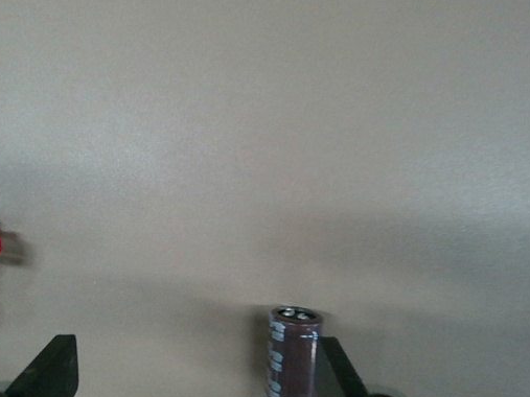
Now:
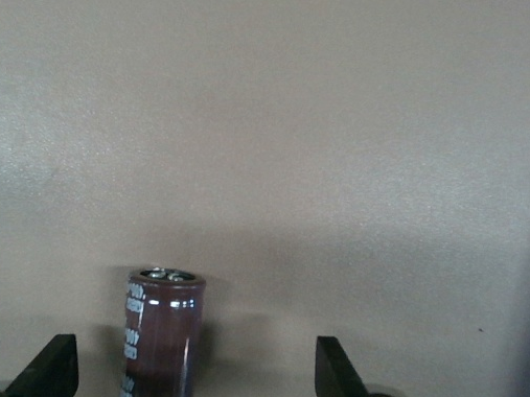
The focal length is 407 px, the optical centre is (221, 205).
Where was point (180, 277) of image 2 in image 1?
[306, 315]
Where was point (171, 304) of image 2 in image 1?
[301, 336]
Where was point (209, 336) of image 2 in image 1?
hidden
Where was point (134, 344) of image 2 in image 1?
[279, 362]
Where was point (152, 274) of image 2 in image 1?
[285, 313]
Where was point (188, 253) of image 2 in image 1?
[307, 296]
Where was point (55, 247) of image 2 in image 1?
[216, 293]
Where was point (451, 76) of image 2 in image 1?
[508, 156]
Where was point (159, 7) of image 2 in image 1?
[278, 125]
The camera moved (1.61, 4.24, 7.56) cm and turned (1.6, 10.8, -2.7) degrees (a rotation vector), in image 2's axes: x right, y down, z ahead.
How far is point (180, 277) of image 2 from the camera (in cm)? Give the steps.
Same point in image 1: (306, 315)
Lens distortion: small
Without the rotation = (306, 315) rotated by (-1.6, -10.8, 2.7) degrees = (223, 327)
Disparity in y = 327 - 277 = 50 px
Pixels from centre = 327 - 205 = 122 px
Depth = (focal length * move down - pixels from centre * move ahead) / disparity = (407 * 4.24 - 122 * 7.56) / 50 = (1725.68 - 922.32) / 50 = 803.36 / 50 = 16.1 cm
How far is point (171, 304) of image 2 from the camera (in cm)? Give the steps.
Same point in image 1: (301, 336)
Lens distortion: small
Without the rotation = (301, 336) rotated by (-1.6, -10.8, 2.7) degrees = (217, 348)
Disparity in x = 217 - 171 = 46 px
Pixels from centre = 217 - 221 = -4 px
Depth = (focal length * move right - pixels from centre * move ahead) / disparity = (407 * 1.61 - (-4) * 7.56) / 46 = (655.27 - (-30.24)) / 46 = 685.51 / 46 = 14.9 cm
